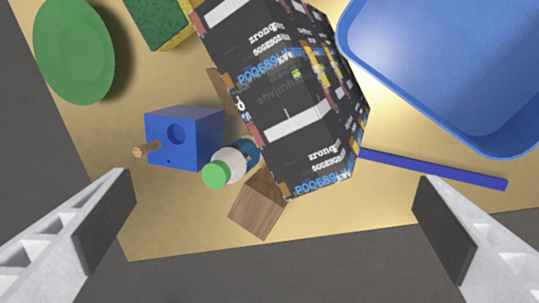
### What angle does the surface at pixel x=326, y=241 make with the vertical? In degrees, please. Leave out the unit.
90

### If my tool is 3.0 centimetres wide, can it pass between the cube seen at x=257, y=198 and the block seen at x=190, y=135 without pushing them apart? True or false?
True.

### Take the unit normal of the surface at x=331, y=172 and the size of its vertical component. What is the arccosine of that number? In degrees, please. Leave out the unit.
0

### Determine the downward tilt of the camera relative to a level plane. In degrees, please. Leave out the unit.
64

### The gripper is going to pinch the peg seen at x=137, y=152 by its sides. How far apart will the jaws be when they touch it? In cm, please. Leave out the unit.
1.2

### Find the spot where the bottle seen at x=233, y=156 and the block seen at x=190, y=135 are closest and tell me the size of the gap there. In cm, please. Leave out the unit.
1.8

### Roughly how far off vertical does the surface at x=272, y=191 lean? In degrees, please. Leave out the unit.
0

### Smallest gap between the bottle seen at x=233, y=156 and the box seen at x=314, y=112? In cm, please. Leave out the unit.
10.5

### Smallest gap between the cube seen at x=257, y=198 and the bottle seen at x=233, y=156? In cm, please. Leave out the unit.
0.7

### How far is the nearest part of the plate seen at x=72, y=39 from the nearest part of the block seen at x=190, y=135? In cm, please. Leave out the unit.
9.9

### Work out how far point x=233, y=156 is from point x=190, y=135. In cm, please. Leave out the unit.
5.9

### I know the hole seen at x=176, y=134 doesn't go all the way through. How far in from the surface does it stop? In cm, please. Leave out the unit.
1.2

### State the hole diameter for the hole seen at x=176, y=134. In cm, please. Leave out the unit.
2.7

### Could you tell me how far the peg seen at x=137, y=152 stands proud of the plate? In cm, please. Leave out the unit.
3.6

